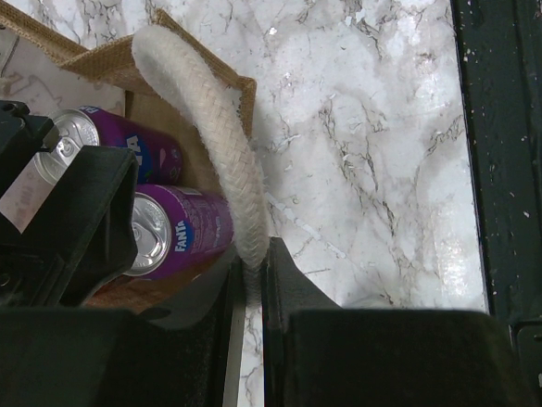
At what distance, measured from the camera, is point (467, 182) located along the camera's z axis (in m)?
0.294

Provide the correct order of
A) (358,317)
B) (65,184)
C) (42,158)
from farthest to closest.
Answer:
(42,158) > (65,184) > (358,317)

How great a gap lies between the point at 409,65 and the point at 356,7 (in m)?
0.069

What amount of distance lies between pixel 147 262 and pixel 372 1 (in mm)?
280

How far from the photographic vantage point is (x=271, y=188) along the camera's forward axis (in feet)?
1.084

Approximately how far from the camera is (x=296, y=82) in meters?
0.325

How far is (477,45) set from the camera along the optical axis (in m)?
0.291

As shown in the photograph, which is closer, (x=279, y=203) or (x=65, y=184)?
(x=65, y=184)

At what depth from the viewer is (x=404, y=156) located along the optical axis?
30.5 cm

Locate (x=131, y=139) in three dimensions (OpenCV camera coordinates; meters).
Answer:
(-0.102, -0.047, 0.265)

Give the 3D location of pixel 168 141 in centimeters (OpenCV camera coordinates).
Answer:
(-9.2, -5.6, 32.6)

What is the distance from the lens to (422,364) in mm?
30

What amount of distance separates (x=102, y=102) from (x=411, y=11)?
27.7cm

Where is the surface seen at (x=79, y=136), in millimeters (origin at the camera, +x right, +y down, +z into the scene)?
(-128, -45, 243)

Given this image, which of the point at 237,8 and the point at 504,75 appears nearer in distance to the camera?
the point at 504,75

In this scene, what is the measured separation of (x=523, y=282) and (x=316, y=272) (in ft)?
0.542

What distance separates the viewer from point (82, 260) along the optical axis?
0.144m

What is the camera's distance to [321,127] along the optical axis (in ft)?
1.050

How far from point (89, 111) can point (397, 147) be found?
0.785 feet

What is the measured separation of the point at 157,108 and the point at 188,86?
273mm

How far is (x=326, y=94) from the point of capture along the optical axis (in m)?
0.319

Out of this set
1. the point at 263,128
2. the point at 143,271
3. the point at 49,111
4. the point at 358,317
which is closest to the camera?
the point at 358,317

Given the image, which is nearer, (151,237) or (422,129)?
(151,237)
